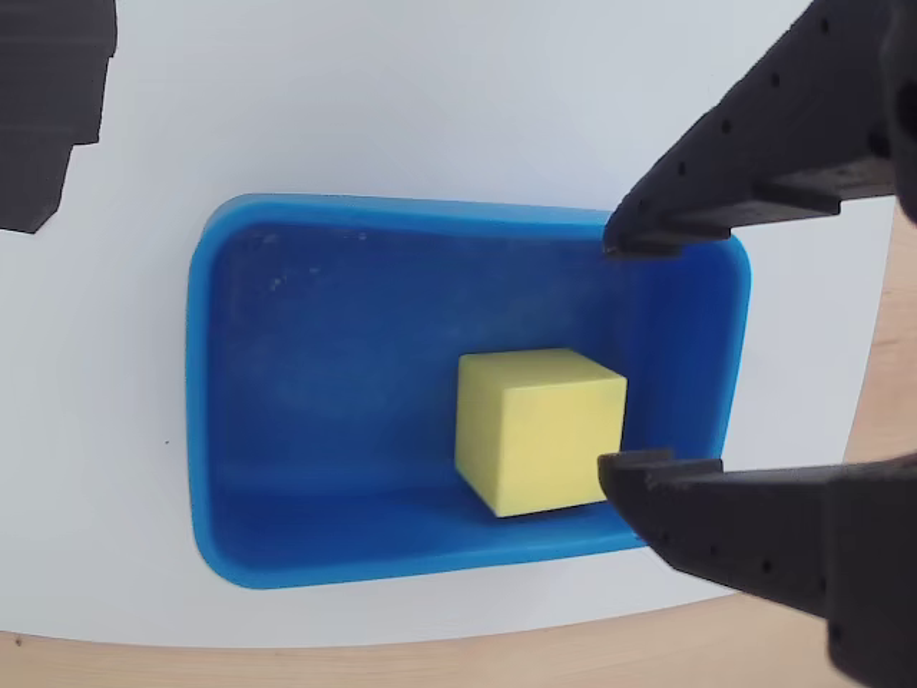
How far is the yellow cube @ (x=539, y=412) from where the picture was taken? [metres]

0.239 m

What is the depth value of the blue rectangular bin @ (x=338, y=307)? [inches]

9.8 in

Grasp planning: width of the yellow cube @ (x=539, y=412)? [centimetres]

4.7 cm

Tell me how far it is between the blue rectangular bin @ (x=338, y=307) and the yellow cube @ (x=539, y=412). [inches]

2.3 in

